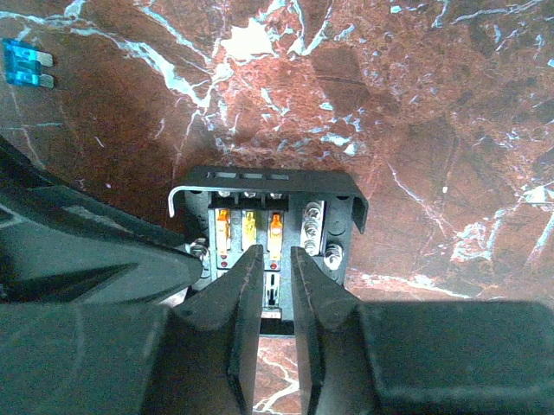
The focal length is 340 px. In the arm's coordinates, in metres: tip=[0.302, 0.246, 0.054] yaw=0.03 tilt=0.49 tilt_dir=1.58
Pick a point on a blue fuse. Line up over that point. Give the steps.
Blue fuse: pixel (23, 60)
Going straight down, the gripper lands at: (267, 238)
Error right in the picture ≈ -0.107 m
Error up in the picture ≈ 0.078 m
Picture right, in the arm's axes = (cos(yaw), sin(yaw)) = (cos(0.03), sin(0.03)) = (1.000, 0.030)
Picture up, in the arm's axes = (-sin(yaw), cos(yaw)) = (-0.030, 1.000)
Move = error right · picture right + error up · picture up = -0.107 · (1.000, 0.030) + 0.078 · (-0.030, 1.000) = (-0.109, 0.075) m
New position = tip + move = (0.302, 0.246) + (-0.109, 0.075) = (0.193, 0.321) m
Length of the move = √((-0.109)² + 0.075²) = 0.132 m
Lined up before the move (within 0.02 m)? 0.132 ≥ 0.02, so no
